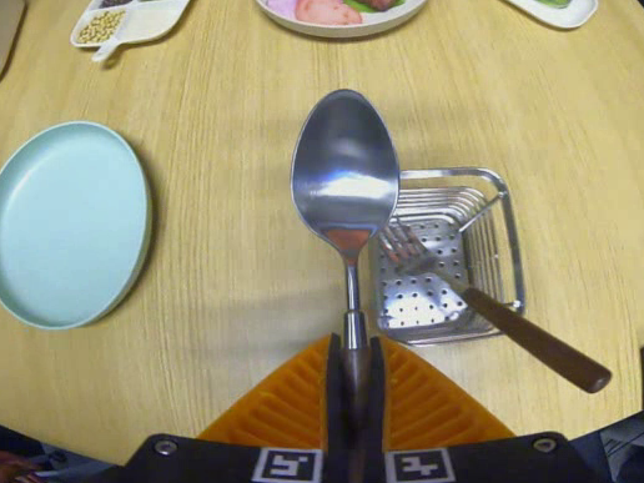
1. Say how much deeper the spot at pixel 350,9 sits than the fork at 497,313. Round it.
Approx. 17 centimeters.
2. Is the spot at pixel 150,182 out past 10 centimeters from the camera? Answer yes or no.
Yes.
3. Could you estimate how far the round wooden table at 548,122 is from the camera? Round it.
Approx. 32 centimeters.
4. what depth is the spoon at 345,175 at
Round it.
Approx. 15 centimeters.
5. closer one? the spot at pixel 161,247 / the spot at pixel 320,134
The spot at pixel 320,134.
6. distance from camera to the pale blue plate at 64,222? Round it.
Approx. 34 centimeters.
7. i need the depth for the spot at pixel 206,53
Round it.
Approx. 38 centimeters.
